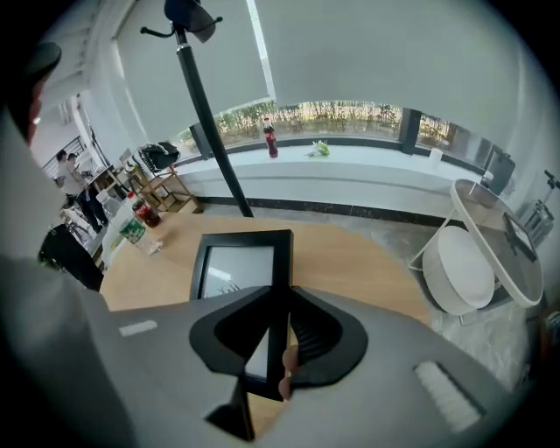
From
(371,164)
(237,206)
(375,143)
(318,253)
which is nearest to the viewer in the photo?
(318,253)

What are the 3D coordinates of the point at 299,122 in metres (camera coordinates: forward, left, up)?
(0.853, -0.140, 0.755)

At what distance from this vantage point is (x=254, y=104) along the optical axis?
2.622 ft

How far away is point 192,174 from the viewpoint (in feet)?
3.43

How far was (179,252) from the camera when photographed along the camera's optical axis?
281 millimetres

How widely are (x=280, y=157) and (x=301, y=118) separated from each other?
39.0 centimetres

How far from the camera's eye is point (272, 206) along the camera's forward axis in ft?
3.55

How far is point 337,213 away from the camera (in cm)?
91.5

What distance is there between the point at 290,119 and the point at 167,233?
3.462ft

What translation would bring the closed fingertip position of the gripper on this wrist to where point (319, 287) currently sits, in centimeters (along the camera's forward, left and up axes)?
(7.7, -6.6, -4.7)

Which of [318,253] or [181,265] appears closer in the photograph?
[318,253]

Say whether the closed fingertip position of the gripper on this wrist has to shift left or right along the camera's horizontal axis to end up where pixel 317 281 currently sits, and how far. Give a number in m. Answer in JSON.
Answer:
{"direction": "right", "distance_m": 0.063}

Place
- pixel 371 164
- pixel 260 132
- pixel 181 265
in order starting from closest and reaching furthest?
1. pixel 181 265
2. pixel 371 164
3. pixel 260 132

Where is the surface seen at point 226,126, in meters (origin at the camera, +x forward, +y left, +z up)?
(1.010, 0.507, 0.882)

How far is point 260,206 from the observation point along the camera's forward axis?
1132mm

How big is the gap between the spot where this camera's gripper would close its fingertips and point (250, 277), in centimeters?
2.5

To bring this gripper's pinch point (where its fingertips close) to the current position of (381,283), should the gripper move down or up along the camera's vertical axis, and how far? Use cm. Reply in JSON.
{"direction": "down", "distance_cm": 4.3}

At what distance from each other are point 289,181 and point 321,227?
2.089ft

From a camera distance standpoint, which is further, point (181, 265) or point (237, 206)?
point (237, 206)

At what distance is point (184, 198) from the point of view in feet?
4.33

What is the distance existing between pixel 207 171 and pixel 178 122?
62.1 cm

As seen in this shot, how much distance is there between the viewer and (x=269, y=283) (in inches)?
4.45

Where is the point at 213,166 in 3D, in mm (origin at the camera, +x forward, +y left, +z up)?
(968, 559, 454)

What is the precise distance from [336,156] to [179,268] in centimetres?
84.8

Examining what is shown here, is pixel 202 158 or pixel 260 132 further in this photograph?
pixel 202 158

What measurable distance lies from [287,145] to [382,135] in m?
0.72

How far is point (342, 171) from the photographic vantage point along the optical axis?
653 mm
